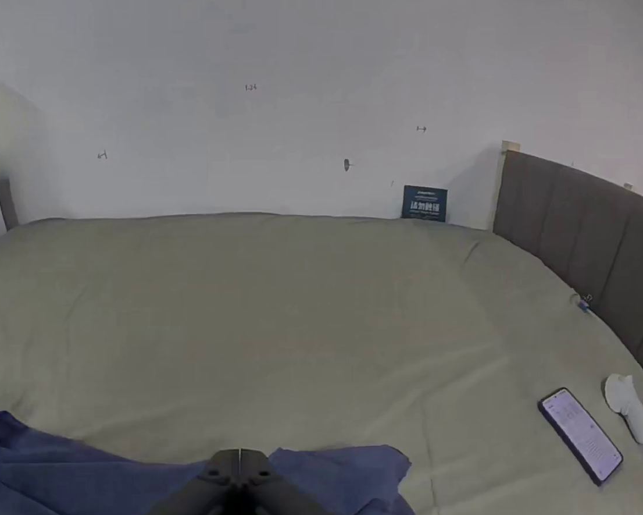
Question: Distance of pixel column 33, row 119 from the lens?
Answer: Around 1.026 metres.

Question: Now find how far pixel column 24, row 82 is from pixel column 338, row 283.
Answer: It comes to 1.615 metres.

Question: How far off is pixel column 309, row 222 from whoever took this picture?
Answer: 1.107 metres, roughly.

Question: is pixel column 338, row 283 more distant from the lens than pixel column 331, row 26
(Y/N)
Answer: N

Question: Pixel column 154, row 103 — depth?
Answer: 1.076 metres or so.

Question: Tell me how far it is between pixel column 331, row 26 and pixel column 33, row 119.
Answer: Estimated: 1.314 metres.

